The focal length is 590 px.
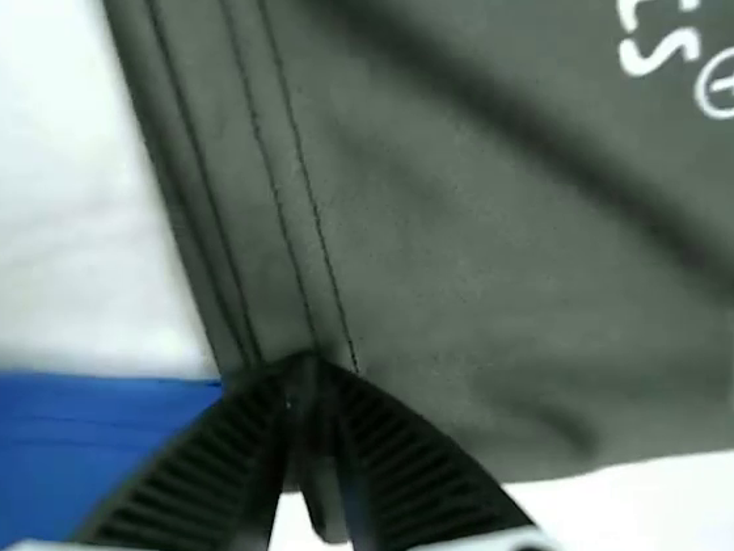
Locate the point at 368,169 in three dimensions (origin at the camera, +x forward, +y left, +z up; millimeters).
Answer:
(125, 0, 22)

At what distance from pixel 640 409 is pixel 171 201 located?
0.385 feet

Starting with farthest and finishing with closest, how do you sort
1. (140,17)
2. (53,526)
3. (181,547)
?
(53,526) > (140,17) > (181,547)

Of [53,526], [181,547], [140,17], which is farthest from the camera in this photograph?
[53,526]

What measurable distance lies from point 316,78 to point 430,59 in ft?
0.075

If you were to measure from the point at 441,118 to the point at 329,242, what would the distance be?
1.36 inches

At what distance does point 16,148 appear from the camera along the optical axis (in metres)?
0.117

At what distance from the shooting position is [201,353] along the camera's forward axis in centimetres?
13.5

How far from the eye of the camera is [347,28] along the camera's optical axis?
4.60 inches

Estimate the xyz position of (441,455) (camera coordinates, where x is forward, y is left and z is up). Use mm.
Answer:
(95, -12, -29)

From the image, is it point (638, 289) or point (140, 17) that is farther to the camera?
point (638, 289)

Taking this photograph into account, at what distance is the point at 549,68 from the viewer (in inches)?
4.73

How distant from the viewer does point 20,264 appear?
126 mm

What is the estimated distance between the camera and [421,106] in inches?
4.80

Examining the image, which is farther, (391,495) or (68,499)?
(68,499)

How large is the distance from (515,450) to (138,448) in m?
0.089

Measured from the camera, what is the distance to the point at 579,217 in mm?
132

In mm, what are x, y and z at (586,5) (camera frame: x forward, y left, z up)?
(118, -43, 52)

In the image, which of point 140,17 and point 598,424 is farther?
point 598,424

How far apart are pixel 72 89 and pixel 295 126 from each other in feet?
0.143

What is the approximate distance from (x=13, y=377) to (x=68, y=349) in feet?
0.044

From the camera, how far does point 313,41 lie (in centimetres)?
11.7

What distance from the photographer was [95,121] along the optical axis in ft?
0.383
